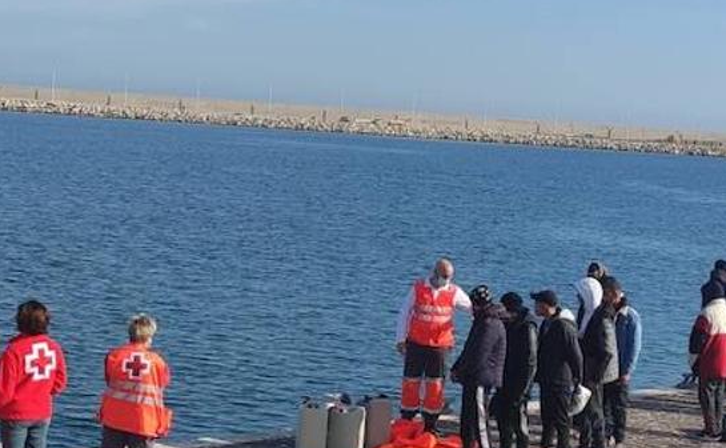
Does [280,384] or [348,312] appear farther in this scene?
[348,312]

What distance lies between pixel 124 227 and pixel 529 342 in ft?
128

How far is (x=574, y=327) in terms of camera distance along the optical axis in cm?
1441

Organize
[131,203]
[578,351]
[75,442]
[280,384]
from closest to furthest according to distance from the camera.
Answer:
[578,351], [75,442], [280,384], [131,203]

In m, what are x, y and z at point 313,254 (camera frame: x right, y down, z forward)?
(-1.47, 0.89, 46.63)

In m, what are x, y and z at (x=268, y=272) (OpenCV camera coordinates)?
(-2.41, 1.24, 39.97)

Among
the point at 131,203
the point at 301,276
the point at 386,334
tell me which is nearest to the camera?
the point at 386,334

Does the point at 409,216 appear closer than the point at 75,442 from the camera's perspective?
No

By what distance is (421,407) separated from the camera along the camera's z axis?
14.7 metres

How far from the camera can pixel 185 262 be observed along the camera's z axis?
135 feet

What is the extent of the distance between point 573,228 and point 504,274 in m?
21.8

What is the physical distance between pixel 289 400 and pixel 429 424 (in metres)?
8.08

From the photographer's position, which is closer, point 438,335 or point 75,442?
point 438,335

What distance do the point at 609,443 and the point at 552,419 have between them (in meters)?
1.26

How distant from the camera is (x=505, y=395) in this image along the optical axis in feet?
46.4

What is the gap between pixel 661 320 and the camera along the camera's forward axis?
3667cm

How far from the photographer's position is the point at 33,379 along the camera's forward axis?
1061 centimetres

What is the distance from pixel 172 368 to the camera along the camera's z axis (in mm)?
24000

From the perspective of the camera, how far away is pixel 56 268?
3825 cm

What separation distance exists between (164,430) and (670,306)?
99.2 feet

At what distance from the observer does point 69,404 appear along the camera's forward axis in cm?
2091

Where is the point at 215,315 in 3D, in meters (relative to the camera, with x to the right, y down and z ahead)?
(-2.92, 1.81, 30.98)

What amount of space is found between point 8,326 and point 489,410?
614 inches
